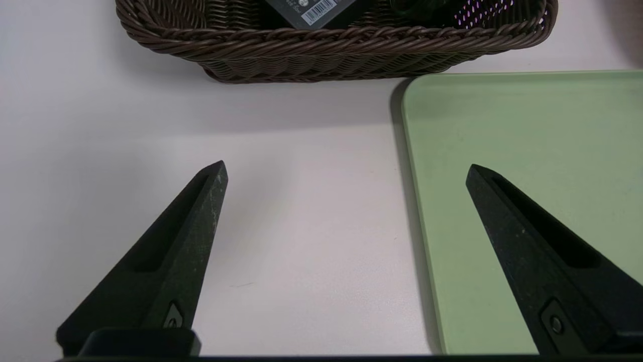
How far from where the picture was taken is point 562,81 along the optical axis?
34.1 cm

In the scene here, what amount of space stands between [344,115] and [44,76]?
265 millimetres

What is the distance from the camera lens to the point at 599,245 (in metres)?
0.29

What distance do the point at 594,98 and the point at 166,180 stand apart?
0.43 metres

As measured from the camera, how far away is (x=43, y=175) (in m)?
0.26

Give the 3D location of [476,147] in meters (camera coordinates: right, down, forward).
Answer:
(0.149, -0.034, 0.307)

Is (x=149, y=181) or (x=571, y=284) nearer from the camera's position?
(x=571, y=284)

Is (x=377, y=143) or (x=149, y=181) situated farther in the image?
(x=377, y=143)

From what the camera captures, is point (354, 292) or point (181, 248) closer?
point (181, 248)

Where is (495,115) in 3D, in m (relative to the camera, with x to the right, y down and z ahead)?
(0.173, -0.067, 0.319)

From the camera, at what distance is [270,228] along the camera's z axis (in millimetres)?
266

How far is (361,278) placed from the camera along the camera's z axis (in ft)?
0.87

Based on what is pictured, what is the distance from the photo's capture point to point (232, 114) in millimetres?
289

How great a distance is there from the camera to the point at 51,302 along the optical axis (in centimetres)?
23.4

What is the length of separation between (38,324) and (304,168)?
226mm

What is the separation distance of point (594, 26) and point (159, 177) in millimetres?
495

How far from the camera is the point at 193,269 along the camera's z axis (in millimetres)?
87
